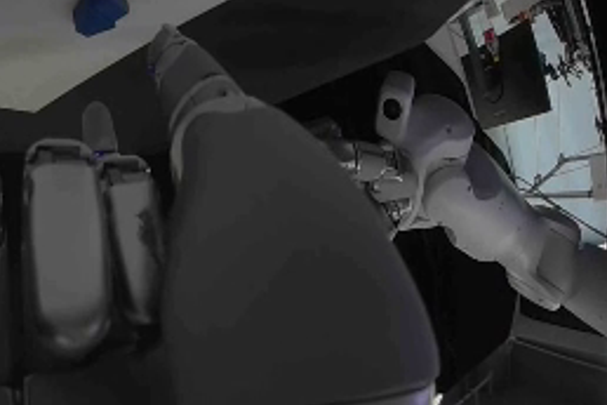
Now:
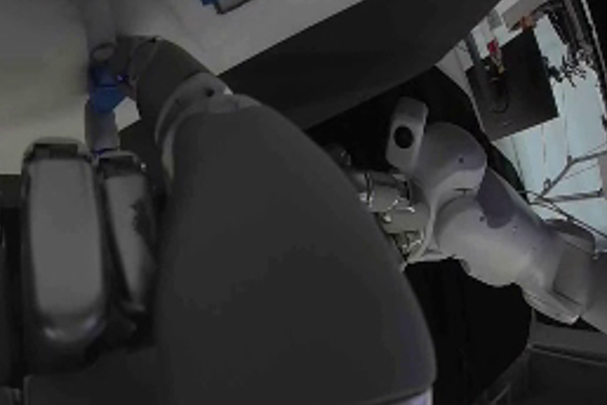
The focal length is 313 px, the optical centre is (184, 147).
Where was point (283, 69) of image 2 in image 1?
[269, 16]
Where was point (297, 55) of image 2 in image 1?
[282, 1]
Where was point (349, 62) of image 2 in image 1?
[336, 18]
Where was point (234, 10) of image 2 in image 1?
out of view
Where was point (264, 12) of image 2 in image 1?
out of view
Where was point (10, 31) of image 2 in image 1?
out of view
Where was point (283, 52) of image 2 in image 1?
out of view
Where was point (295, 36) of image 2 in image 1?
out of view
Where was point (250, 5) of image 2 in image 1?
out of view
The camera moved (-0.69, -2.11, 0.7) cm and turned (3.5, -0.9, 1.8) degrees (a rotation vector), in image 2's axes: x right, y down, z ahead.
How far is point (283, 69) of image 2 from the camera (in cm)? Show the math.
In image 1: (269, 16)
Lens distortion: too large to triangulate
Estimated depth ≈ 21.3 cm
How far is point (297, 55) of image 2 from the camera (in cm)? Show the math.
In image 1: (282, 1)
Lens distortion: too large to triangulate
Estimated depth ≈ 19.7 cm
